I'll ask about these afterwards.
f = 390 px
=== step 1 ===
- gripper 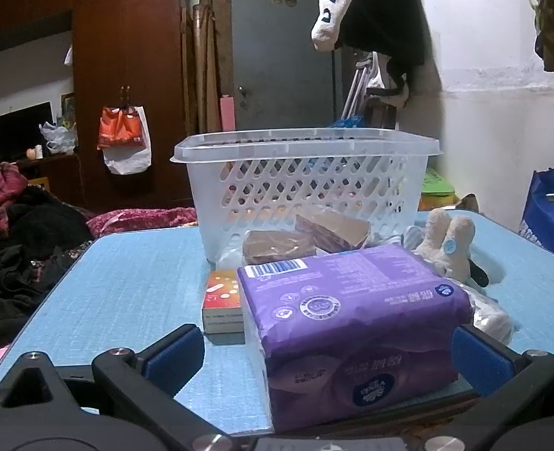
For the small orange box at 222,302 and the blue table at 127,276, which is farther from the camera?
the blue table
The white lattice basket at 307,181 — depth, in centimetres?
39.7 centimeters
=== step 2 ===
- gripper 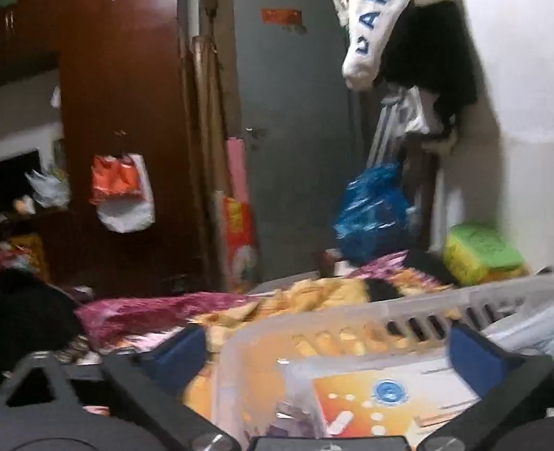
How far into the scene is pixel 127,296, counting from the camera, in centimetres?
224.8 centimeters
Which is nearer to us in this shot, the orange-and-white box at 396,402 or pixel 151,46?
the orange-and-white box at 396,402
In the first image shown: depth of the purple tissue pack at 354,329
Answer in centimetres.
18.4 centimeters
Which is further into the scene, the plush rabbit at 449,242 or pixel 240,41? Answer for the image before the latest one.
pixel 240,41
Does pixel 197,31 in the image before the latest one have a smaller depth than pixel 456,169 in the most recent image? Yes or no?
no
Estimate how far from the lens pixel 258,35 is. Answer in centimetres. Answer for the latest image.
232.1 centimeters
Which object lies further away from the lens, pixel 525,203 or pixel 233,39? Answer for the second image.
pixel 233,39
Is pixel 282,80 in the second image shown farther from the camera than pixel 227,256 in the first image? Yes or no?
yes
